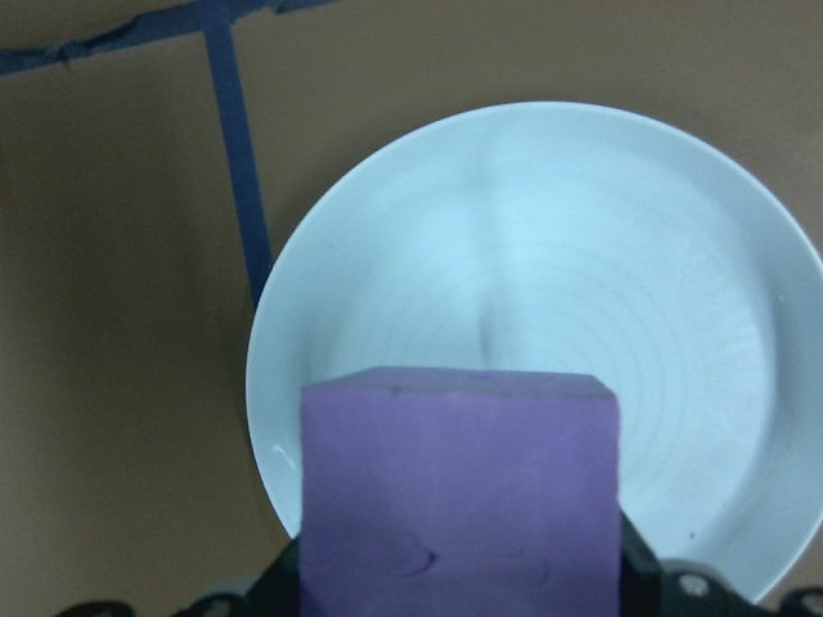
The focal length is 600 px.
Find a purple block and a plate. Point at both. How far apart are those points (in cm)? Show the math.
Purple block: pixel (461, 487), depth ≈ 11.4 cm
Plate: pixel (521, 237), depth ≈ 20.3 cm
Gap in the image plane ≈ 6.5 cm
Depth gap = 20.3 - 11.4 = 8.9 cm
Distance = sqrt(gap in the image plane^2 + depth gap^2) = sqrt(6.5^2 + 8.9^2) = 11.0 cm
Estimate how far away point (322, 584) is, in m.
0.118
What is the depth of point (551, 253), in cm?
20.3
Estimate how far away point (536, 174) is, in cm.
19.7
